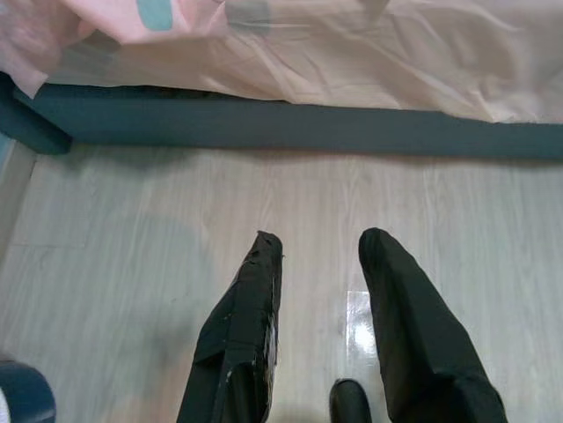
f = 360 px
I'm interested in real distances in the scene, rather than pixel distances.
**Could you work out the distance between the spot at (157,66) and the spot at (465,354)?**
Approx. 566 millimeters

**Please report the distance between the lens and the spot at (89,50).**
Approx. 497 millimeters

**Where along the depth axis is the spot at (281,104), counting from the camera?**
Approx. 622 millimeters

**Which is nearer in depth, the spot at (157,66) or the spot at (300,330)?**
The spot at (157,66)

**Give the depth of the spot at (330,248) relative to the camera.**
Approx. 727 millimeters

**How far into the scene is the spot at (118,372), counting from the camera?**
Approx. 659 millimeters

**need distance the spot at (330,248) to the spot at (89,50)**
Approx. 528 millimeters

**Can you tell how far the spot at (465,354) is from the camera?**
Approx. 62 millimeters

